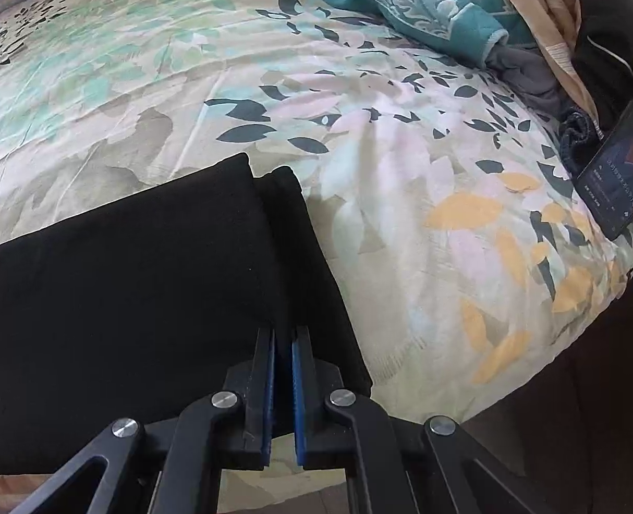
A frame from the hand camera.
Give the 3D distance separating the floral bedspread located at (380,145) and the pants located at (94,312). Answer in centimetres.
19.4
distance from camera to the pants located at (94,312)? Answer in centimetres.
12.3
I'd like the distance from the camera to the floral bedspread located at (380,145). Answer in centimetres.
20.1
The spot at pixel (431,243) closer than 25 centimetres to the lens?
Yes
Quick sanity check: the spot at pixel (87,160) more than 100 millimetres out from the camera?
Yes
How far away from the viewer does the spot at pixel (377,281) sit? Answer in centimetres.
16.2
